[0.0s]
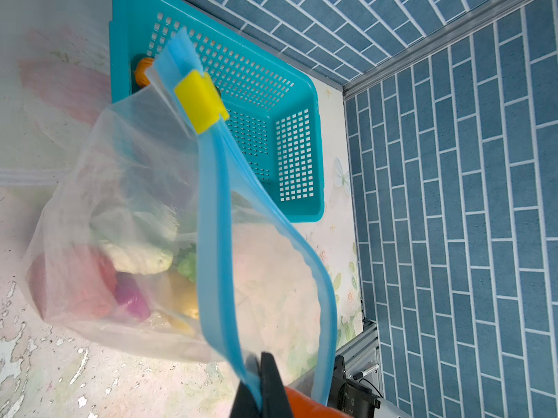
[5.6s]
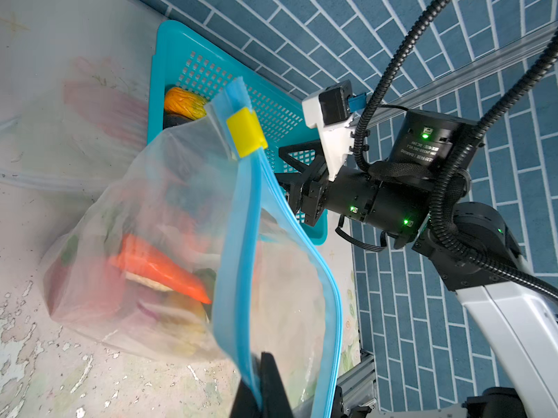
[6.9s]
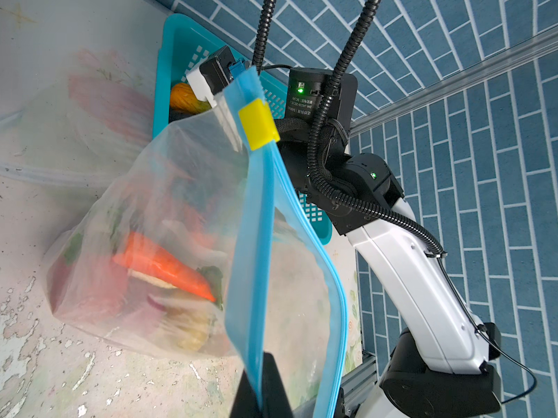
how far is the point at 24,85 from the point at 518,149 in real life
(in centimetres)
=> 91.8
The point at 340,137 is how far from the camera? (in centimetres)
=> 27.2
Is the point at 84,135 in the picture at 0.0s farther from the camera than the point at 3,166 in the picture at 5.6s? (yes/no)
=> Yes
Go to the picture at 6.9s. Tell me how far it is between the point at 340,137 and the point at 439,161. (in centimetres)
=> 58.0
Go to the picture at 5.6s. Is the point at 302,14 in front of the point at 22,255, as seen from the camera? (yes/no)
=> No
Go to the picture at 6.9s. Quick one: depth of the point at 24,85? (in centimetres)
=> 26.7
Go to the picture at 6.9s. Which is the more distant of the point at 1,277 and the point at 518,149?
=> point at 518,149
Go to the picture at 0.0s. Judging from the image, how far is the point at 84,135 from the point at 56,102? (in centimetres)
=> 4.4
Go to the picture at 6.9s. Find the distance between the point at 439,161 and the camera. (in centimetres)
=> 70.9
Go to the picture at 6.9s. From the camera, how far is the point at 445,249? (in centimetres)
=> 67.6
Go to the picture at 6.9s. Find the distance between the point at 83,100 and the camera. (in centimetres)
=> 30.6
